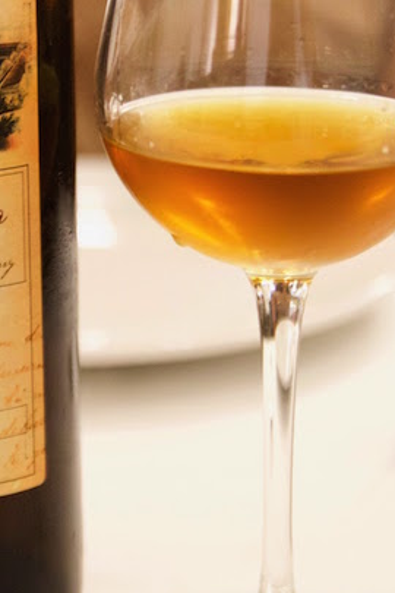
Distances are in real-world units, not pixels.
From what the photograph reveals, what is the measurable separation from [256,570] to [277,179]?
202 millimetres

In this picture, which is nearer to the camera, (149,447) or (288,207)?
(288,207)

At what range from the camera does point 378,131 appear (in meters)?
0.58

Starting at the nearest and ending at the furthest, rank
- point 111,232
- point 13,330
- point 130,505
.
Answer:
1. point 13,330
2. point 130,505
3. point 111,232

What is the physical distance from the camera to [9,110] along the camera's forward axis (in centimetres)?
53

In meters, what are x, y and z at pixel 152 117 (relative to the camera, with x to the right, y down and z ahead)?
(-0.02, -0.07, 0.58)

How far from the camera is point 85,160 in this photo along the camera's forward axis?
1255 mm

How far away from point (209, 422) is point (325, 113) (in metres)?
0.27

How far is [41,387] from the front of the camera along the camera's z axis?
570mm

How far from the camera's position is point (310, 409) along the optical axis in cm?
83

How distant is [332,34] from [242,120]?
0.05m

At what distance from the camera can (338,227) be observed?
1.89 ft

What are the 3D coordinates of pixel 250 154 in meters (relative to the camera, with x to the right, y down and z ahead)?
(0.02, -0.05, 0.57)

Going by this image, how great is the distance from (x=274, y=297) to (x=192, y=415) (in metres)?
0.23

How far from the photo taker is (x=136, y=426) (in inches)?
31.7

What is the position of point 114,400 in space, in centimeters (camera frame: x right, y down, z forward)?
(-5, 6, 83)

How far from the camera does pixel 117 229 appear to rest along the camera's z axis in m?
1.04

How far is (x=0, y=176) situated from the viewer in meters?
0.54

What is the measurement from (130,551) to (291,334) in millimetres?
149

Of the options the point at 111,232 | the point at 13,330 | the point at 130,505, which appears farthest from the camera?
the point at 111,232

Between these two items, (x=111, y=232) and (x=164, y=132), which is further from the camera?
(x=111, y=232)

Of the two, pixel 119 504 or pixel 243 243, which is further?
pixel 119 504

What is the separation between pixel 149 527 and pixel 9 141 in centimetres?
24
